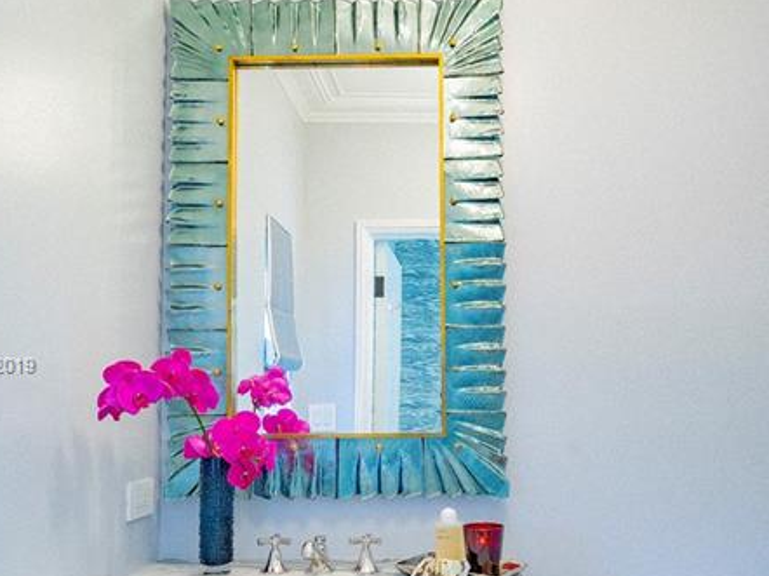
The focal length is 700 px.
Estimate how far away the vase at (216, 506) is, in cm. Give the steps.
Edge pixels: (216, 458), (216, 570)
Actual size ≈ 25.5 cm
Apparent size = 570 − 458 = 112 px
Distance from the camera = focal length × actual size / apparent size = 700 × 25.5 / 112 = 159.4 cm
